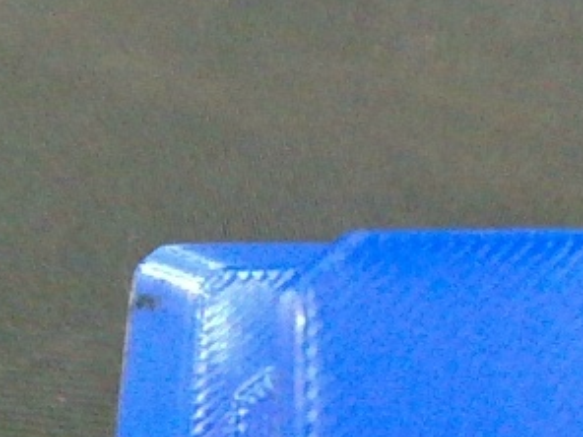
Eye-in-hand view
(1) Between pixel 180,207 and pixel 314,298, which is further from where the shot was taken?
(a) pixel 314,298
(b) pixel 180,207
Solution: (b)
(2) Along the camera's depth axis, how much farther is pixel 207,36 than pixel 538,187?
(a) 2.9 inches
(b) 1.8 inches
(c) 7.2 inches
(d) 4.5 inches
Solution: (a)
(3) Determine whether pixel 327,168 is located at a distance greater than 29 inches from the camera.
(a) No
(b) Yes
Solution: (a)
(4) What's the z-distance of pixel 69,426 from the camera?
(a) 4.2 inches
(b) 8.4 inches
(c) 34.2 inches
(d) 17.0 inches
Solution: (b)
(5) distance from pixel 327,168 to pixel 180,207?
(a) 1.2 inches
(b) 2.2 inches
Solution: (b)
